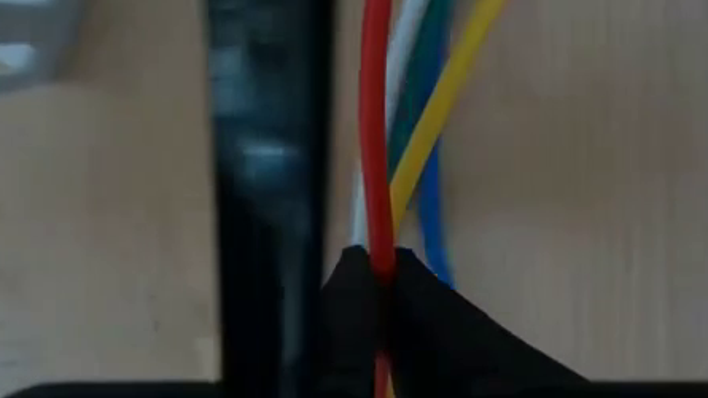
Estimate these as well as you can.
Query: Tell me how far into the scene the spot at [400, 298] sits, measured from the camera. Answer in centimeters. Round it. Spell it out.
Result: nine centimetres
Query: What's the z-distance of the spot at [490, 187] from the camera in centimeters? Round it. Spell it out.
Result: twelve centimetres
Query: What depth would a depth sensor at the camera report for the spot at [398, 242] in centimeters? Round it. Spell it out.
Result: twelve centimetres
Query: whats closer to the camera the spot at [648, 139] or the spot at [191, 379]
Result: the spot at [648, 139]
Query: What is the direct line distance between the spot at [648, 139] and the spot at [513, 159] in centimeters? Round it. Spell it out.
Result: three centimetres
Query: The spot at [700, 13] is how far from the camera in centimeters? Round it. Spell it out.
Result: eleven centimetres
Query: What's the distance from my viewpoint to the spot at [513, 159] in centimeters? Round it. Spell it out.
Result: twelve centimetres
